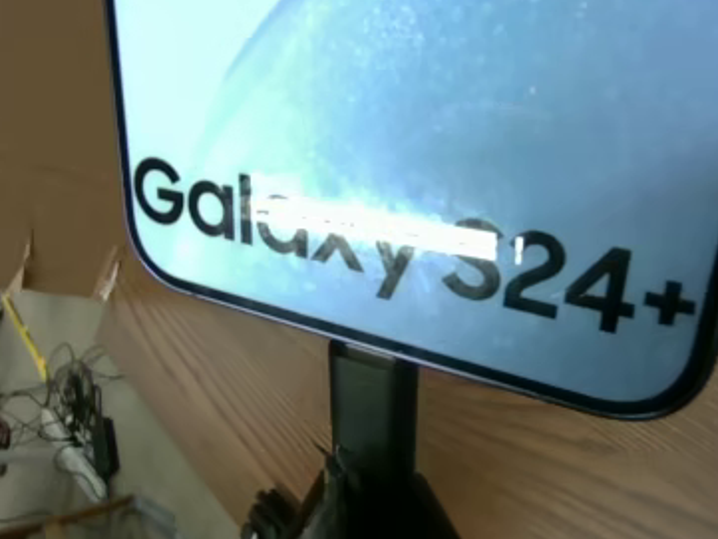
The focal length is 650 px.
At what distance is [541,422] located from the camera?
1.366 ft

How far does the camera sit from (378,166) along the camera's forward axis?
7.2 centimetres

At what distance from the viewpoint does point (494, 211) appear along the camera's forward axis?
0.221 feet

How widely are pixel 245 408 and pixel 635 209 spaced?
0.597 m

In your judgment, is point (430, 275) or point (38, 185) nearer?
point (430, 275)

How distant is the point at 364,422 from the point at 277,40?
0.159ft

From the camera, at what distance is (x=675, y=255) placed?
0.199ft

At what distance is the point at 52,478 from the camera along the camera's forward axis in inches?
109.42

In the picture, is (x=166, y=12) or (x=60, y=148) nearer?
(x=166, y=12)

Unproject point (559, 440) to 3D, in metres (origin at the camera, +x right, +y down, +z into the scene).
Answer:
(0.129, 0.109, 0.406)

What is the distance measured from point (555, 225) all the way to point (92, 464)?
280.7 centimetres

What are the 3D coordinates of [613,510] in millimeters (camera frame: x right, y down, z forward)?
(152, 143, 376)

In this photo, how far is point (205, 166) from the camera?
8.4 cm

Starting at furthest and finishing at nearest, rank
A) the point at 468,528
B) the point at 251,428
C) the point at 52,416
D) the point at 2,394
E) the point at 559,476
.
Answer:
1. the point at 2,394
2. the point at 52,416
3. the point at 251,428
4. the point at 468,528
5. the point at 559,476

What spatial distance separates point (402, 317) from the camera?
7.6cm

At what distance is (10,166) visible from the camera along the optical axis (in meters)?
0.732

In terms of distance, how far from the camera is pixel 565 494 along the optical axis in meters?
0.398

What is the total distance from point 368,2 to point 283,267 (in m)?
0.033

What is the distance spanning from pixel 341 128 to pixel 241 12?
0.059 feet

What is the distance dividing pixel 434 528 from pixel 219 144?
2.08 inches

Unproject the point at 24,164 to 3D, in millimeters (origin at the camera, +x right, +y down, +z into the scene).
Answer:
(-374, -119, 740)

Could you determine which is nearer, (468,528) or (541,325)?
(541,325)

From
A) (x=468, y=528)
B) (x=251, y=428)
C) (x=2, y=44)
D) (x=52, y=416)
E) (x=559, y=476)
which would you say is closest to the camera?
(x=559, y=476)
